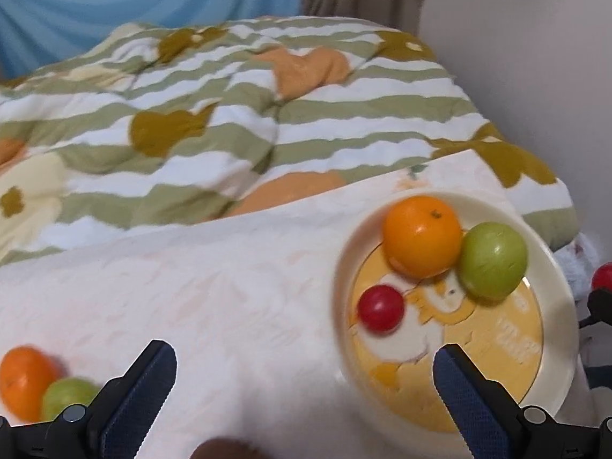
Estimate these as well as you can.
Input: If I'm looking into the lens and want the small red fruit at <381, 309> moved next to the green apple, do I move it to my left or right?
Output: Left.
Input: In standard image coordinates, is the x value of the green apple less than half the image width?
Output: No.
